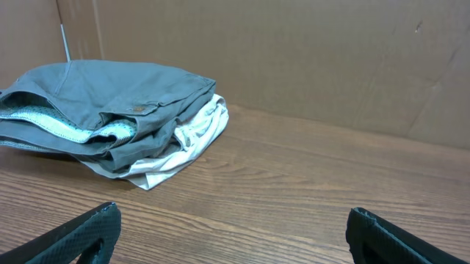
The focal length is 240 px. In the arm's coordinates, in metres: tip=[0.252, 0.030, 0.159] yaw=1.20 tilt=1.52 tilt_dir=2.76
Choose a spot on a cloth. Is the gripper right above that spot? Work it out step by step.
Cloth: pixel (100, 109)
Where the gripper would land: below the picture
Gap right in the picture: about -0.184 m
Gap up in the picture: about 0.250 m
Picture right, in the arm's axes = (cos(yaw), sin(yaw)) = (cos(1.20), sin(1.20)) = (0.362, 0.932)
Picture up, in the arm's axes = (-sin(yaw), cos(yaw)) = (-0.932, 0.362)
Move = gap right * picture right + gap up * picture up = -0.184 * (0.362, 0.932) + 0.250 * (-0.932, 0.362) = (-0.300, -0.081) m
Goal = tip + move = (0.252, 0.030) + (-0.300, -0.081) = (-0.048, -0.051) m
Distance to move = sqrt((-0.300)^2 + (-0.081)^2) = 0.311 m
Lined up (within 0.02 m)? 0.311 >= 0.02, so no
